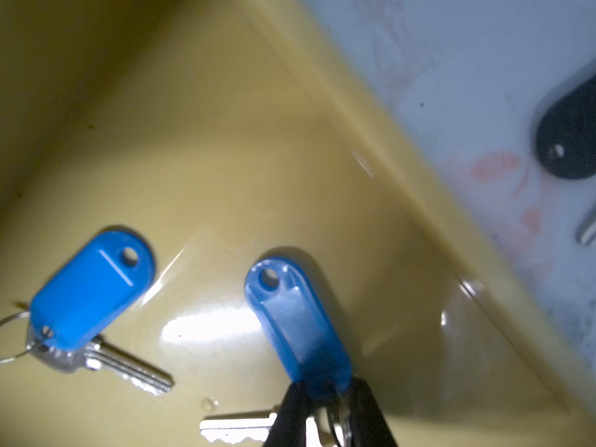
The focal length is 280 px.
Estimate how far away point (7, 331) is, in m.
0.11
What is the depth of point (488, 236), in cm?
8.5
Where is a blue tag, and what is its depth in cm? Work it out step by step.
Location: (108, 273)
Endpoints: (67, 263), (116, 316)
Size in the image = sqrt((116 - 67)^2 + (316 - 263)^2) = 72 px
Real size ≈ 2.3 cm
Distance = focal length * real size / size in the image = 280 * 2.3 / 72 = 8.9 cm
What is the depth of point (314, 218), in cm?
8.9
